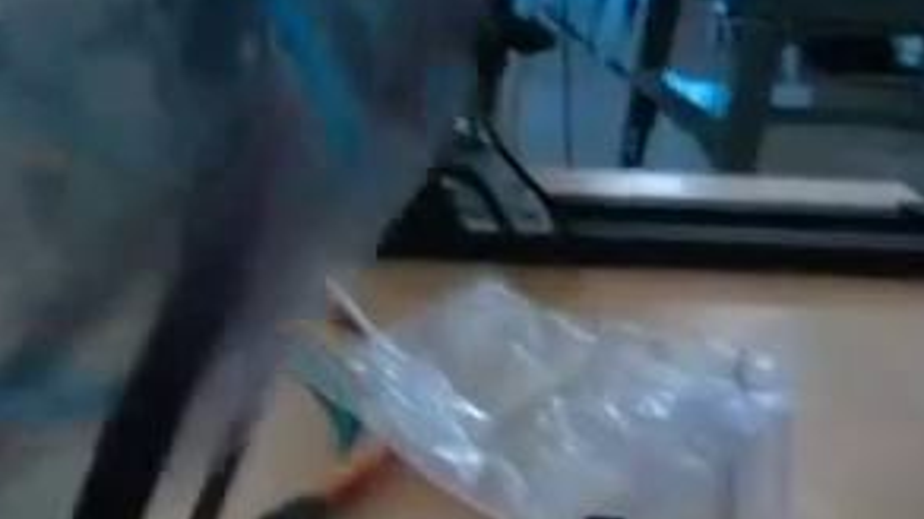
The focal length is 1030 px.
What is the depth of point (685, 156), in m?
2.81
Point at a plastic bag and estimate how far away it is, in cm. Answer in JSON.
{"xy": [574, 419], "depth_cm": 44.0}
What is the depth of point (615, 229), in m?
0.61
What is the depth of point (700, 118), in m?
2.40
